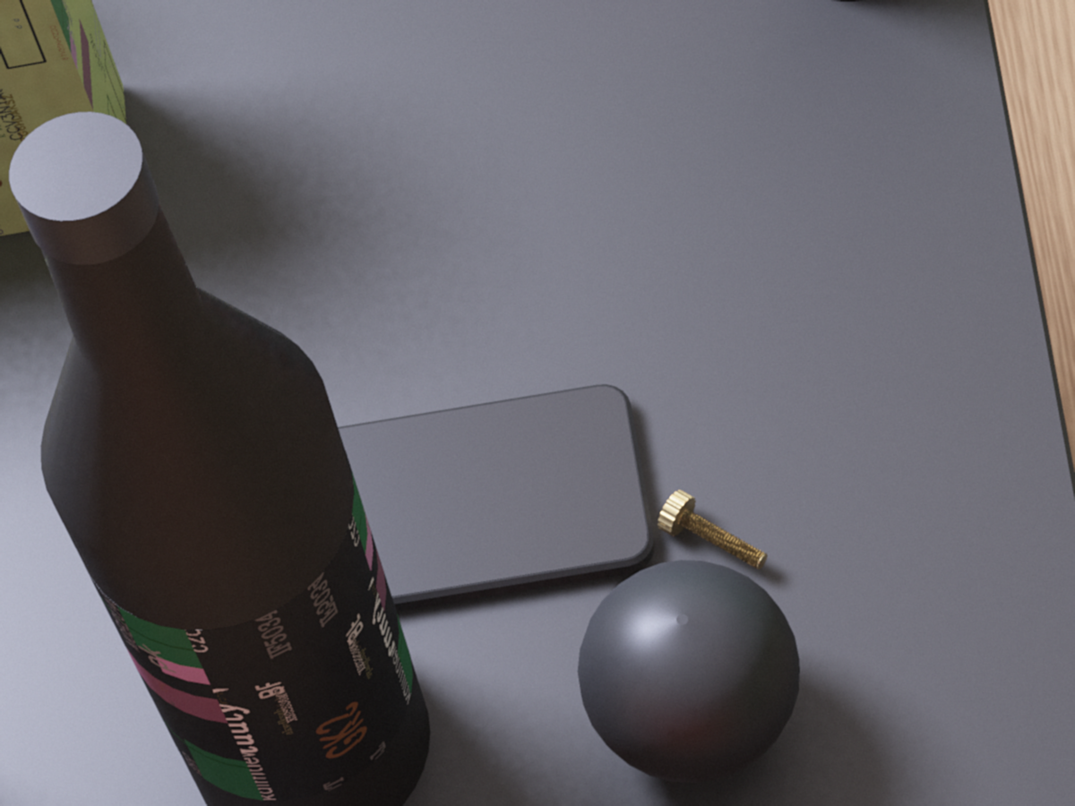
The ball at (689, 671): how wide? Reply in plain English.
The estimated width of the ball at (689, 671) is 6.5 cm.

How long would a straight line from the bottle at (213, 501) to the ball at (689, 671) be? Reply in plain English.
Measured point to point, the bottle at (213, 501) and the ball at (689, 671) are 17.7 cm apart.

